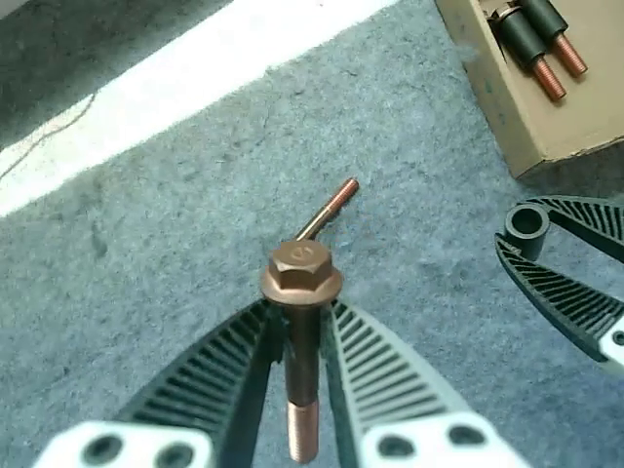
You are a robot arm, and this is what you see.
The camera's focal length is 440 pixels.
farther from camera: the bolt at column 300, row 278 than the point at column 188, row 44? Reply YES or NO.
NO.
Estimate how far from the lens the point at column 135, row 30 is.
36.3 cm, roughly.
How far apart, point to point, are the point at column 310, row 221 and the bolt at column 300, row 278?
20.0 cm or so.
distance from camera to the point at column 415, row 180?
I'd estimate 31.4 cm.
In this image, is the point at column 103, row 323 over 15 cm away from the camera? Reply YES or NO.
YES.
